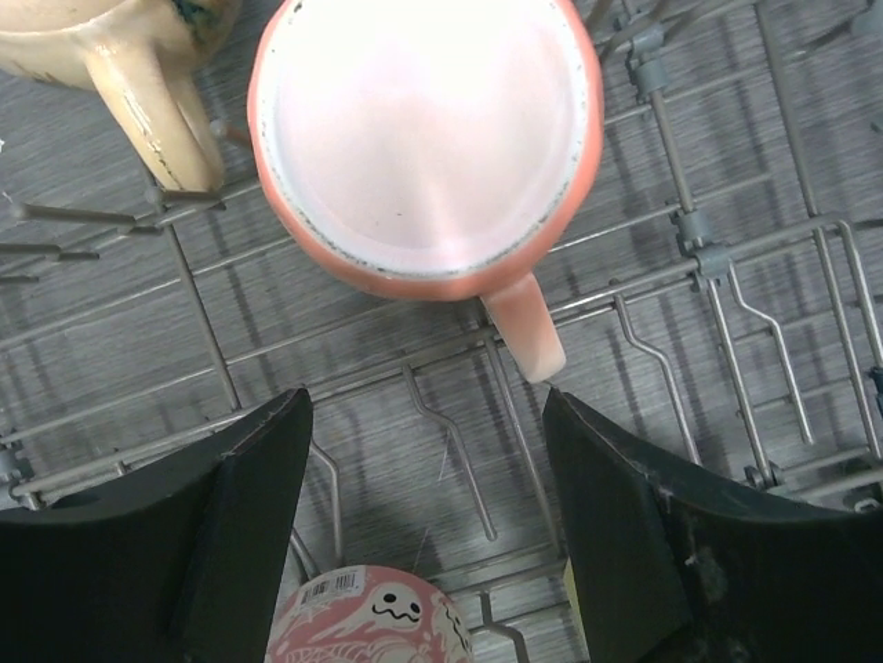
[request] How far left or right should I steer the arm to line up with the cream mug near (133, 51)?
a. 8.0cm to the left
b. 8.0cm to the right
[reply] a
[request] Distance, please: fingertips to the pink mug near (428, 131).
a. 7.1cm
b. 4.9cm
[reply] a
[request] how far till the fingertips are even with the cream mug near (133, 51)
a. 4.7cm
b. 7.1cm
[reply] b
